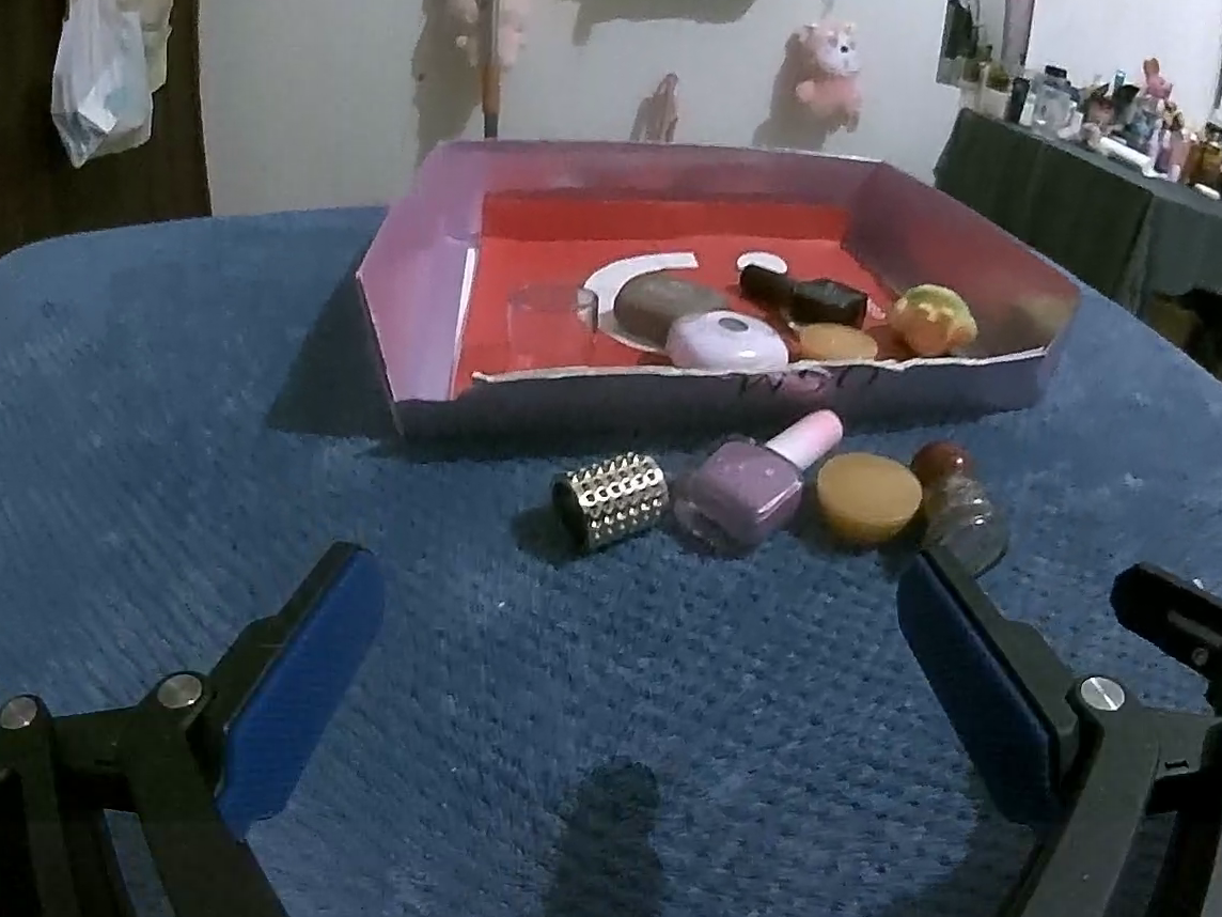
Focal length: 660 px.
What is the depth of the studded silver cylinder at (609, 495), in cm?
21.2
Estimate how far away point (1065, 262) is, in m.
1.159
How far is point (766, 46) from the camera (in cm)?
135.1
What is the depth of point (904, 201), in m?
0.421
